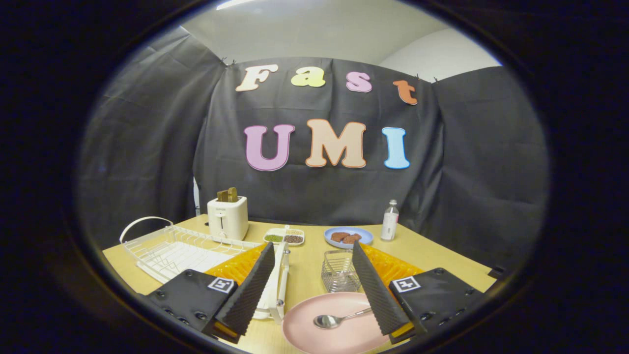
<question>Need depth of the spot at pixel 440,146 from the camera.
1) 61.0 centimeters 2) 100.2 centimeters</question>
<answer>2</answer>
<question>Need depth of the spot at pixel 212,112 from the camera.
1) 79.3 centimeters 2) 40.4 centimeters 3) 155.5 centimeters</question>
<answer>1</answer>
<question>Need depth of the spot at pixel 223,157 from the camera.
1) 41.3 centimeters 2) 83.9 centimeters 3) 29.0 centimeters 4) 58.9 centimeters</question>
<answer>2</answer>
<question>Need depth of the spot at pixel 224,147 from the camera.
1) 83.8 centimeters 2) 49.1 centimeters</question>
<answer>1</answer>
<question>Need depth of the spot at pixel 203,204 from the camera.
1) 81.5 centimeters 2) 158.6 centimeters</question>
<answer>1</answer>
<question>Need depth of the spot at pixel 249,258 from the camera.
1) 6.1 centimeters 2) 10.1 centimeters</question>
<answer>2</answer>
